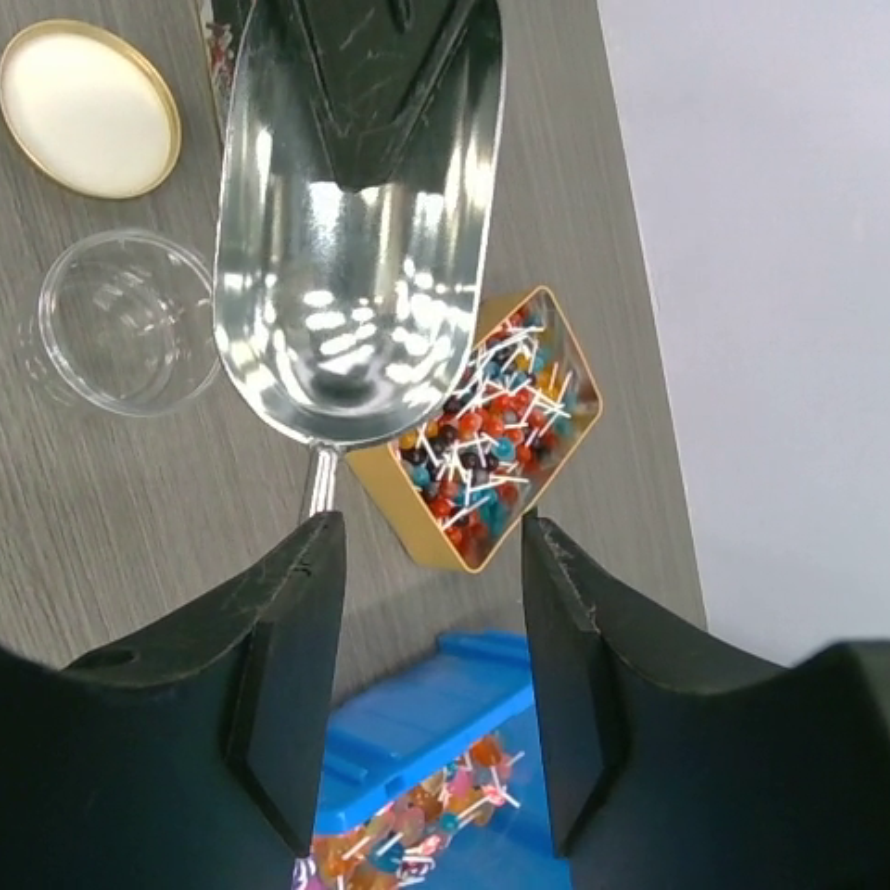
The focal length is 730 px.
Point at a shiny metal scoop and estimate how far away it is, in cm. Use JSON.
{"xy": [345, 295], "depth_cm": 15.9}
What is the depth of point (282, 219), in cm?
15.8
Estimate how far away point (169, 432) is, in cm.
38.3
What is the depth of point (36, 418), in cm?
33.9
